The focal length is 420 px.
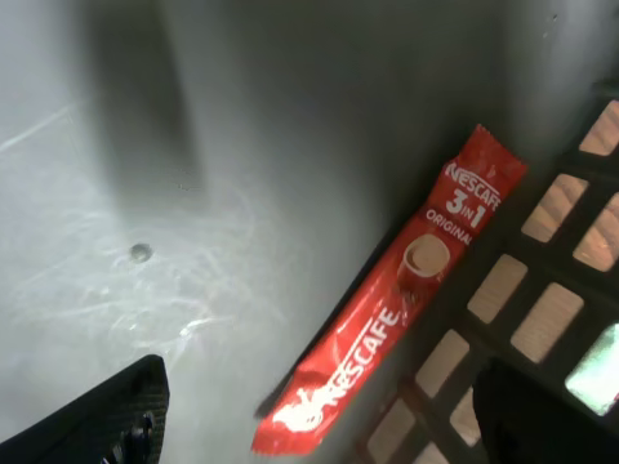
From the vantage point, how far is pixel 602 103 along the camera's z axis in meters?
0.209

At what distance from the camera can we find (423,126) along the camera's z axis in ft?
0.621

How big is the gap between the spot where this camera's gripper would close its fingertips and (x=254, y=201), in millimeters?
102

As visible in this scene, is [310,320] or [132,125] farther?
[310,320]

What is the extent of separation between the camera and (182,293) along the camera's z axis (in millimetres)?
186

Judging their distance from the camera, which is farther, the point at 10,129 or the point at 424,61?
the point at 424,61

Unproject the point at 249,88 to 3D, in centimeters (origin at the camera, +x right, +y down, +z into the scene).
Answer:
(-2.4, -5.7, 16.7)

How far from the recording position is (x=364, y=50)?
0.172 m

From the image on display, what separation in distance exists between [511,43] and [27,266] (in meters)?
0.228

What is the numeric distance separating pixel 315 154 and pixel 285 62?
3.9 centimetres

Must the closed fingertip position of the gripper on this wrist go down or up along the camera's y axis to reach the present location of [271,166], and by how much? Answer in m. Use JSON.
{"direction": "up", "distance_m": 0.062}

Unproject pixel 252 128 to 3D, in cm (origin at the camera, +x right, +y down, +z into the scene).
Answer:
(-2.3, -4.2, 17.2)

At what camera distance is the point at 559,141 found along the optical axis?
0.209 metres

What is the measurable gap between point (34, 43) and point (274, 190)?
100 millimetres

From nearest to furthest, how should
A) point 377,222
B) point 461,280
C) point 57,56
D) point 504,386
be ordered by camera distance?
point 504,386 → point 57,56 → point 377,222 → point 461,280

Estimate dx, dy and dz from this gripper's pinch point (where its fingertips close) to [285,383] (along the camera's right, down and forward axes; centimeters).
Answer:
(-1.3, 4.4, 11.9)

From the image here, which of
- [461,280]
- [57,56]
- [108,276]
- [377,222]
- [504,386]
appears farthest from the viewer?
[461,280]

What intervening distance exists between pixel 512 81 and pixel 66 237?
0.207 metres

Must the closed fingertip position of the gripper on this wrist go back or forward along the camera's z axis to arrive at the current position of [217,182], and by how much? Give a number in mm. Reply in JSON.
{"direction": "forward", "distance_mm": 80}

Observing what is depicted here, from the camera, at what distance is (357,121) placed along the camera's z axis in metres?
0.181

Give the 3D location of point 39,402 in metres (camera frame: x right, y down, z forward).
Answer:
(-0.120, 0.076, 0.187)

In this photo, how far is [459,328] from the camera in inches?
8.83

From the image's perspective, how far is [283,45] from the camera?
0.165 metres

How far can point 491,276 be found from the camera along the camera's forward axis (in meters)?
0.222

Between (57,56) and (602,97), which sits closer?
(57,56)

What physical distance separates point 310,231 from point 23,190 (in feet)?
0.374

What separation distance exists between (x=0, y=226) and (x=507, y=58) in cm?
22.4
